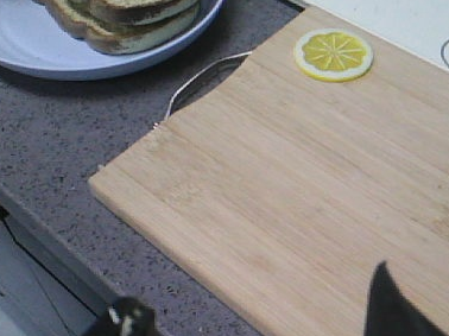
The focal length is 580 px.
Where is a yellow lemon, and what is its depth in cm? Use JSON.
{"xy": [331, 55], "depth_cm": 43.5}
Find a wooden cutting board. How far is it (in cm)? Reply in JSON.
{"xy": [289, 182], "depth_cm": 36.7}
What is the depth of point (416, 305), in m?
0.317
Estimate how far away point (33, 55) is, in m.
0.453
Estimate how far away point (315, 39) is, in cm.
44.5
